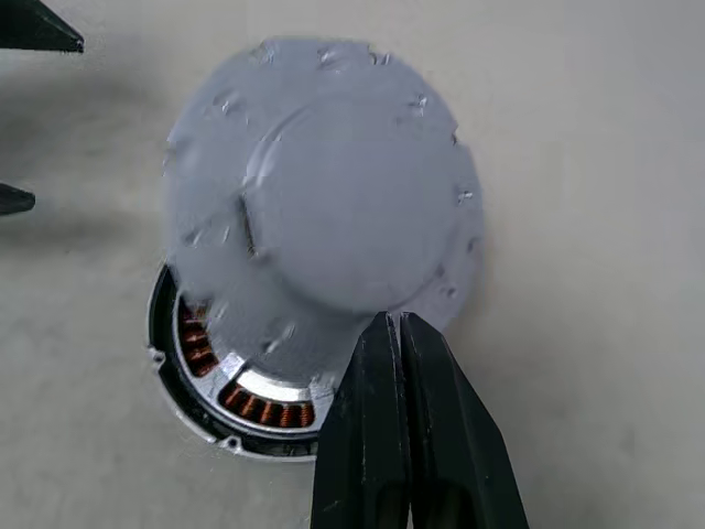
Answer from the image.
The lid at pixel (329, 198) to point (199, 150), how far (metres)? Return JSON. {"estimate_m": 0.03}
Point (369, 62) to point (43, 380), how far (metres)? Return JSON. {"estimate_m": 0.15}
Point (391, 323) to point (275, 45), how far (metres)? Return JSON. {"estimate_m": 0.07}
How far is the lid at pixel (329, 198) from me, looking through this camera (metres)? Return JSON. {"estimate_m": 0.09}
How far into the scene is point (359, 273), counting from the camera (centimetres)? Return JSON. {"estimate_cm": 9}
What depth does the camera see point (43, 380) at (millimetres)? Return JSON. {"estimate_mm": 148}
